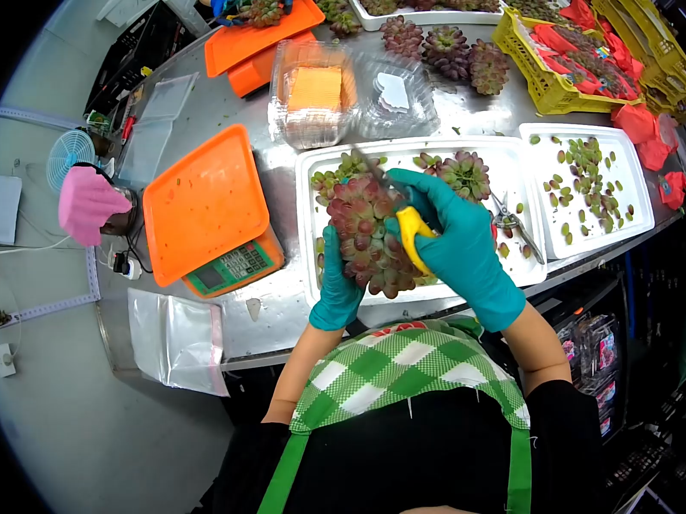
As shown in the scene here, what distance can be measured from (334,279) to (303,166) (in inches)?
10.91

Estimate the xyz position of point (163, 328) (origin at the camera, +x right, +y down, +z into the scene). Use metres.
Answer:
(-0.479, 0.182, 0.557)

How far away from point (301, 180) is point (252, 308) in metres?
0.289

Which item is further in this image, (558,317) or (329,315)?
(558,317)

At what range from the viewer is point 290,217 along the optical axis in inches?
21.14

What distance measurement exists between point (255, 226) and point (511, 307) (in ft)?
1.252

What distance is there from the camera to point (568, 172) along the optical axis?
0.427 meters

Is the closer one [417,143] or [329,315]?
[329,315]

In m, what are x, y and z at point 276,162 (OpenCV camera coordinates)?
(-0.149, -0.208, 0.545)

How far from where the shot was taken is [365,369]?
0.215m

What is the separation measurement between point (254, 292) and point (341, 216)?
0.362m

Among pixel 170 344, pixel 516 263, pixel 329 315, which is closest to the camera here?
pixel 329 315

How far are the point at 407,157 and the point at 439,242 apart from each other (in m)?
0.341

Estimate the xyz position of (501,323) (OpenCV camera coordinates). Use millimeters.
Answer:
(144, 61, 203)

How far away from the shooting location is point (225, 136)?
0.436 metres

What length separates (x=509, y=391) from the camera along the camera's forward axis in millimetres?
166

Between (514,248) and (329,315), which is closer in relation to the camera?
(329,315)

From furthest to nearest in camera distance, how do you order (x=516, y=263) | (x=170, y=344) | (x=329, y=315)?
1. (x=170, y=344)
2. (x=516, y=263)
3. (x=329, y=315)

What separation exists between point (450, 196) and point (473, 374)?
134 mm

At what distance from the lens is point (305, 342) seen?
13.09 inches

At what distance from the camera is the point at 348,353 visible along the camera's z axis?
24.4 cm

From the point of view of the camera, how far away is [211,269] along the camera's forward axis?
19.03 inches

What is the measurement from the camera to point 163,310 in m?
0.560
